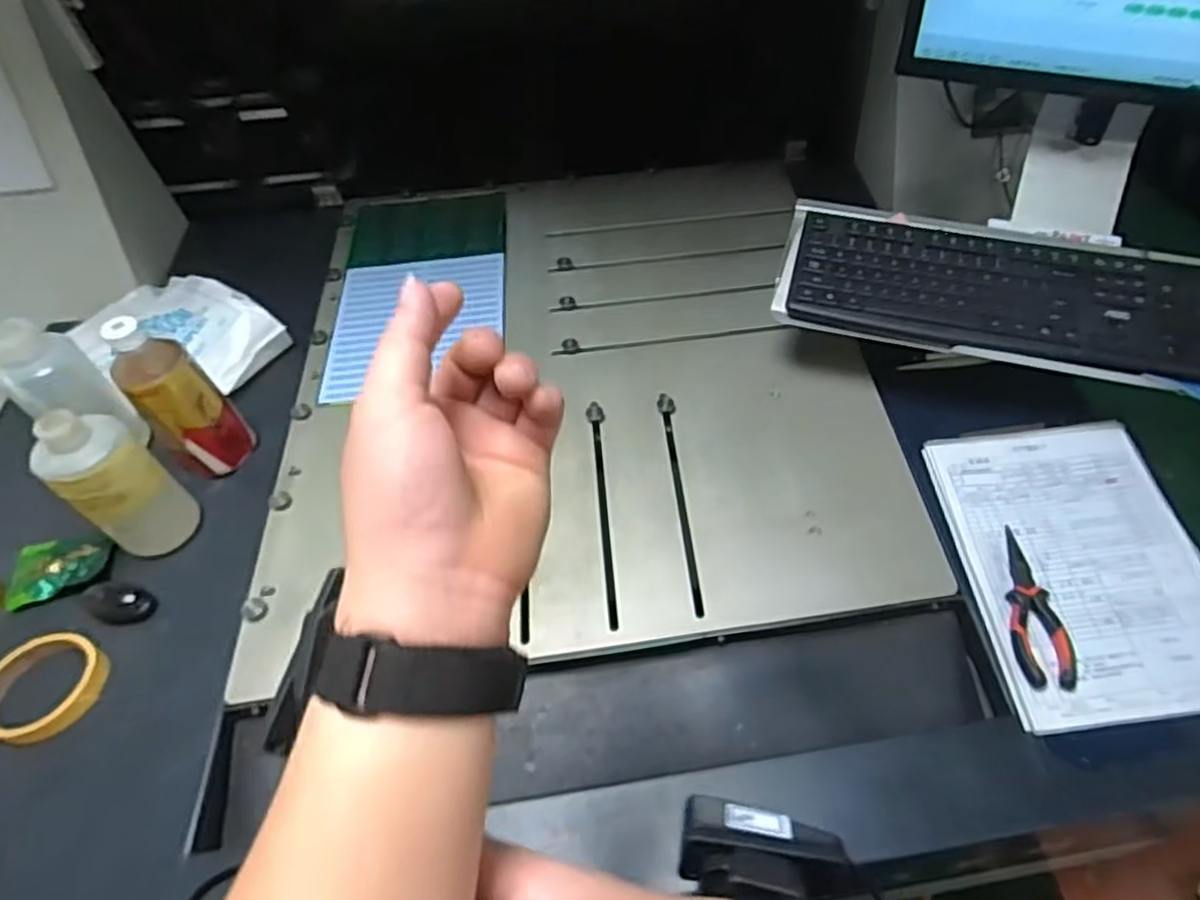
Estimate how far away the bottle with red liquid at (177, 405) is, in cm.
73.4
